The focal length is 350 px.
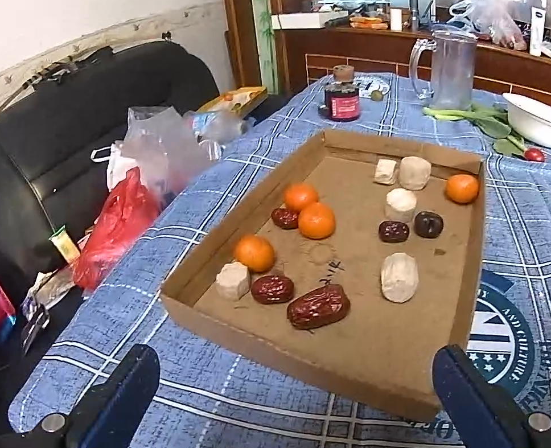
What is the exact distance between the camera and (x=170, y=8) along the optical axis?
1.35m

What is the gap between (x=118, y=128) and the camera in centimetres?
105.0

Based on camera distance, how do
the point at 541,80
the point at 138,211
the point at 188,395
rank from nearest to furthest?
the point at 188,395 → the point at 138,211 → the point at 541,80

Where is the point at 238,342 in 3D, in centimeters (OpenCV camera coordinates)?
(-2.4, 7.5, 21.4)

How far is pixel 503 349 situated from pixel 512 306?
45mm

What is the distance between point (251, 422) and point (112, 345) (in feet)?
0.39

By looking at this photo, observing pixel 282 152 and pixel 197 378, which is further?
pixel 282 152

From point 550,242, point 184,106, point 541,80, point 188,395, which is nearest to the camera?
point 188,395

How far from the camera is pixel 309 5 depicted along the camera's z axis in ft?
4.01

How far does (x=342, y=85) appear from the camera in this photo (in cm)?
53.8

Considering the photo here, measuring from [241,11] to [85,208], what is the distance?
3.593 feet

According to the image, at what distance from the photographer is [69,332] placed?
246 millimetres

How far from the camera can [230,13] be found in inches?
53.46

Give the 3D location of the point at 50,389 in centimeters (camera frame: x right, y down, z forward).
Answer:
(-16.7, 11.6, 19.6)

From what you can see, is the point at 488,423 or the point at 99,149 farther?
the point at 99,149

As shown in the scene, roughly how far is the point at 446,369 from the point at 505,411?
0.03 m

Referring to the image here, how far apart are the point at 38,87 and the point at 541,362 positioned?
1.33 metres

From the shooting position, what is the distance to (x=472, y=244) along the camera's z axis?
27.5 cm

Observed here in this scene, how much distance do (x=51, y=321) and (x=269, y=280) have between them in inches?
27.64

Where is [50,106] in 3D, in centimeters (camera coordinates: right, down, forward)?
(-70.3, -37.4, 88.3)

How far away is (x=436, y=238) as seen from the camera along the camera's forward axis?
30.0cm

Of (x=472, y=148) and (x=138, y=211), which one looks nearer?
(x=472, y=148)

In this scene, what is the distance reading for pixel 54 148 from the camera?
890 millimetres
